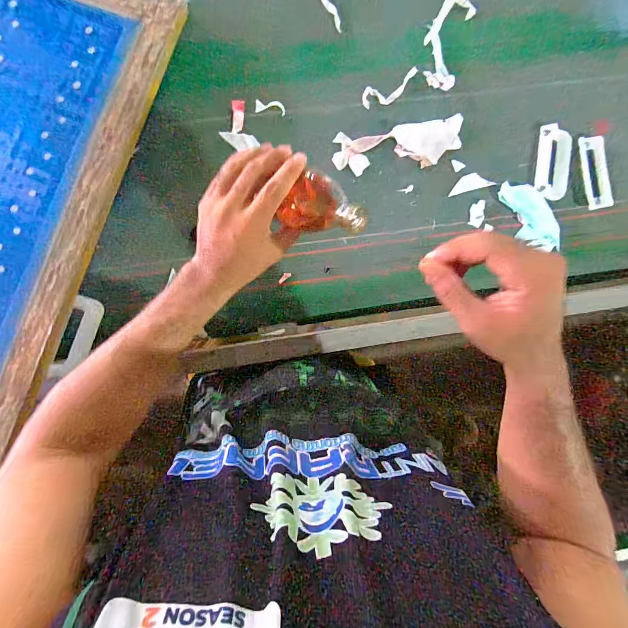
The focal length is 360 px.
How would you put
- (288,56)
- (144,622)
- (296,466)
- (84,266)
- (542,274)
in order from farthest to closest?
(288,56) > (84,266) > (296,466) > (542,274) > (144,622)

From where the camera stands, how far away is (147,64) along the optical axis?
51.6 centimetres

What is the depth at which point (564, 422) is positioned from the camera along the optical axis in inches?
12.04

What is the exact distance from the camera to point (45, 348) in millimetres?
479

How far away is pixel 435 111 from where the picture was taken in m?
0.588

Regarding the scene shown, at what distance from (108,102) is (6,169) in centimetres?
16.8

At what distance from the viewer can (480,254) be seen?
0.263 m

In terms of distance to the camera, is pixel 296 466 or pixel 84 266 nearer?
pixel 296 466

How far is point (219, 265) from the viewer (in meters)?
0.367

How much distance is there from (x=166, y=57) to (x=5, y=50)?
219 mm

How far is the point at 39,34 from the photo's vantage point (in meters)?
0.508

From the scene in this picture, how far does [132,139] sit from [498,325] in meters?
0.539

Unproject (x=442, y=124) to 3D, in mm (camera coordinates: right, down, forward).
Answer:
(212, -312, 587)

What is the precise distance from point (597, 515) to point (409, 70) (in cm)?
64.8

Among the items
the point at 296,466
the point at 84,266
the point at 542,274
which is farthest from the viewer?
the point at 84,266

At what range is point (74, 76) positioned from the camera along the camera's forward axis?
50.3 centimetres

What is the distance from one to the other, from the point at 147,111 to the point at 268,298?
328 mm

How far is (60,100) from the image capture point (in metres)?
0.502

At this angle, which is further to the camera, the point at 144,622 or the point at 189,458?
the point at 189,458

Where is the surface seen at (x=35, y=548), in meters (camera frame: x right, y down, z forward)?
(-0.195, 0.164, 0.249)

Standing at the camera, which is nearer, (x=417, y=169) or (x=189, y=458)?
(x=189, y=458)

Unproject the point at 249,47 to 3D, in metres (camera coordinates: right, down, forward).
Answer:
(-0.101, -0.417, 0.557)
